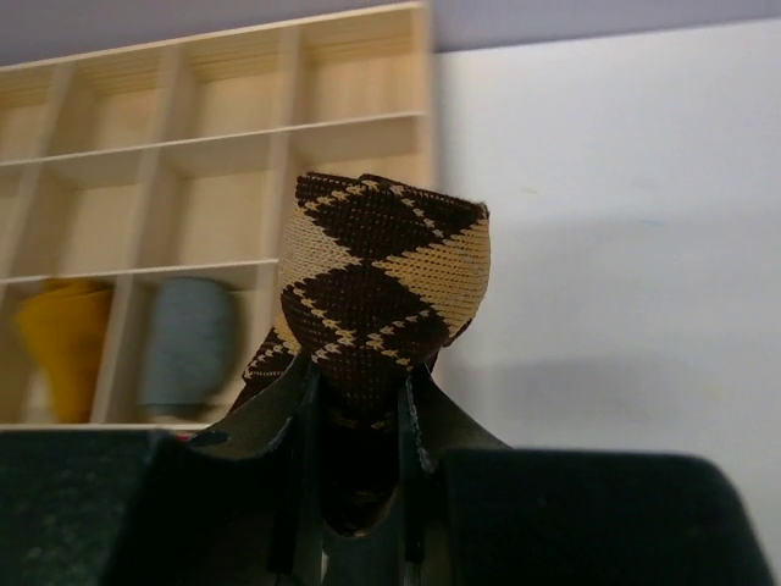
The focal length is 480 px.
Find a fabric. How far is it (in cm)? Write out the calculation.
Pixel: (64, 322)
Opposite edges: (23, 341), (100, 356)
Span in the image = √((100 − 23)² + (356 − 341)²) = 78 px
Physical span ≈ 5.7 cm
Depth = focal length × physical span / span in the image = 480 × 5.7 / 78 = 35.1 cm
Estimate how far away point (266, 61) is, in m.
0.43
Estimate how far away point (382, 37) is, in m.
0.40
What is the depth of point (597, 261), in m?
0.33
